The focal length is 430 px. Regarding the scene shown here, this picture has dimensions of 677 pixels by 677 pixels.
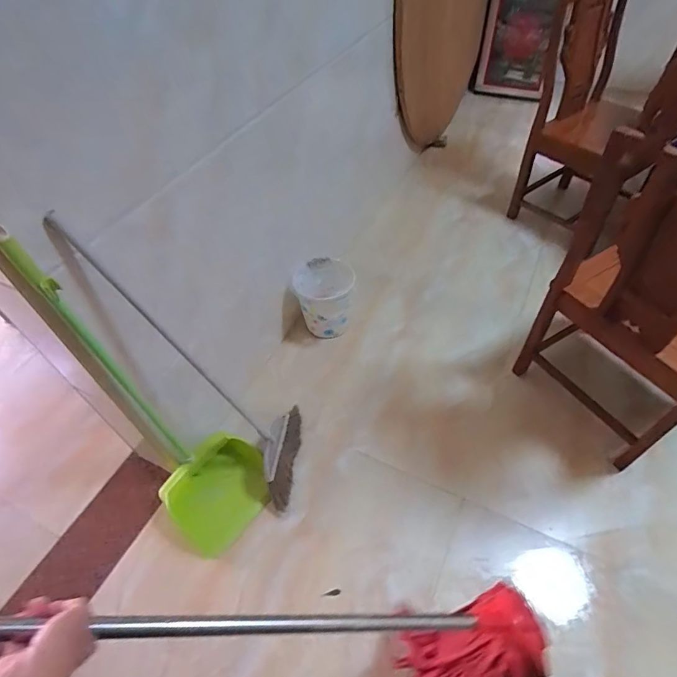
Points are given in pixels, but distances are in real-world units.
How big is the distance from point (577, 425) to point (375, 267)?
961 mm

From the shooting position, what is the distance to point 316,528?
1.212 meters

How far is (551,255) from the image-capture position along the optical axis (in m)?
1.935

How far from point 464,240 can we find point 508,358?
0.772 metres

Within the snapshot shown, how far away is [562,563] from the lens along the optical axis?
1.105 m

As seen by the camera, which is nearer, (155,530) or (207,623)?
(207,623)

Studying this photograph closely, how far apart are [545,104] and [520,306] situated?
812mm

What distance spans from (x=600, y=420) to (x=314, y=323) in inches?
39.73

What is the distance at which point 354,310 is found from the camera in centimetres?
170.4

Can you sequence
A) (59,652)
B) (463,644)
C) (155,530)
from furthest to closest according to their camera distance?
(155,530)
(463,644)
(59,652)

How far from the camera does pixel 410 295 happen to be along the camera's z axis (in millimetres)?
1775

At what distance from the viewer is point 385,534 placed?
3.914 ft

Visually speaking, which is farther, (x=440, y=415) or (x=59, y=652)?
(x=440, y=415)

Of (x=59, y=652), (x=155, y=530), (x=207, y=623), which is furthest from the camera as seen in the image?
(x=155, y=530)

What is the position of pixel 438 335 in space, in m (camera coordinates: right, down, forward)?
(0.382, -0.013, 1.634)

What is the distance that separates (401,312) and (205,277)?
79.4 cm

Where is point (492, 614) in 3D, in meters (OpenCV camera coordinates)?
(0.241, 0.431, 0.667)

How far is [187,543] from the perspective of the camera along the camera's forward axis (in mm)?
1184

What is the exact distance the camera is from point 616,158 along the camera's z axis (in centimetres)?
88.7

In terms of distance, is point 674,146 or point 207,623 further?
point 674,146

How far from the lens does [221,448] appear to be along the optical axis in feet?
4.287

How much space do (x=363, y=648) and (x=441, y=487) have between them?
0.470 meters

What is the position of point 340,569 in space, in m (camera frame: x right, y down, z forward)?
(0.006, 0.617, 1.138)
